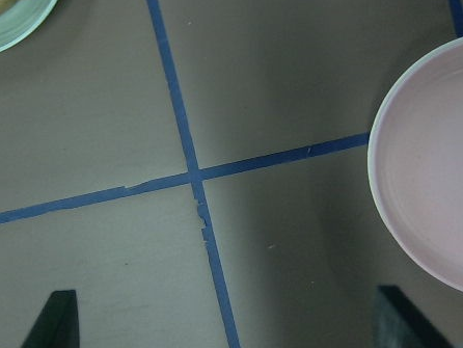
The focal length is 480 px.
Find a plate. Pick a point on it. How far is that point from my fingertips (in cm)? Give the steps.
Where the fingertips would meet: at (221, 298), depth ≈ 16.0 cm
Plate: at (441, 143), depth ≈ 39.2 cm
Forward = object depth − fingertip depth = 39.2 − 16.0 = 23.2 cm
Right of the fingertips ≈ 19.7 cm
Down from the fingertips ≈ -4.3 cm
Total distance = √(forward² + right² + down²) = √(23.2² + 19.7² + (-4.3)²) = 30.7 cm
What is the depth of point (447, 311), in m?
0.406
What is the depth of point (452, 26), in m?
0.394
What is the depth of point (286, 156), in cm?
41.4
